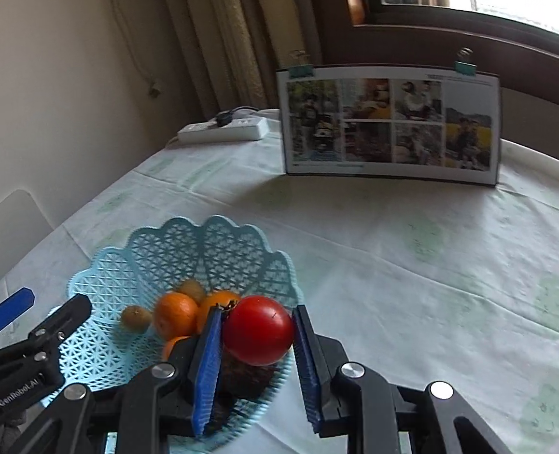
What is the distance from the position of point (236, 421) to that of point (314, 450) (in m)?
0.063

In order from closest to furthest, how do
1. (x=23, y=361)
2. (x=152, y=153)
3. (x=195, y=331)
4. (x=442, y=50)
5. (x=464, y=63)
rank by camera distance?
(x=23, y=361)
(x=195, y=331)
(x=464, y=63)
(x=442, y=50)
(x=152, y=153)

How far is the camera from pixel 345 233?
30.1cm

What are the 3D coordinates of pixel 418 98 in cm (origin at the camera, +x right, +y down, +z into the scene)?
(17.3, -15.8, 31.1)

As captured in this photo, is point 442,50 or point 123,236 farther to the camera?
point 442,50

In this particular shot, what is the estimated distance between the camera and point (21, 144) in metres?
0.527

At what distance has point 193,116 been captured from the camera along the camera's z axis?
92.3 cm

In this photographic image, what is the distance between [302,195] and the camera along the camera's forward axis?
365mm

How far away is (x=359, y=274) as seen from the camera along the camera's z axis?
257 mm

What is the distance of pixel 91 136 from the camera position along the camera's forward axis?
27.08 inches

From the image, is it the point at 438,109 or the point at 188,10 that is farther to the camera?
the point at 188,10

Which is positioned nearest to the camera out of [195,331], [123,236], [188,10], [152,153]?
[195,331]

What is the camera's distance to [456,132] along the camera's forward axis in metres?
0.310

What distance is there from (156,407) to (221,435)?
95 mm

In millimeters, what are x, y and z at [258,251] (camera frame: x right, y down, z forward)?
(-17, 20, 236)

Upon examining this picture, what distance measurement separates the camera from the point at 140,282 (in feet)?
0.865

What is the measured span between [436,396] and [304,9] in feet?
2.925

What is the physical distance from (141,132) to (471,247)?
0.884 meters

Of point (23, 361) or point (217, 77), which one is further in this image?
point (217, 77)

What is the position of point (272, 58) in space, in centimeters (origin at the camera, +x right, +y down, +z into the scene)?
(-1.3, -47.4, 73.6)

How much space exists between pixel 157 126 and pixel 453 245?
0.871 meters

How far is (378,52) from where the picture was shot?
659 mm

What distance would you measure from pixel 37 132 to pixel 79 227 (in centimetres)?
41.4
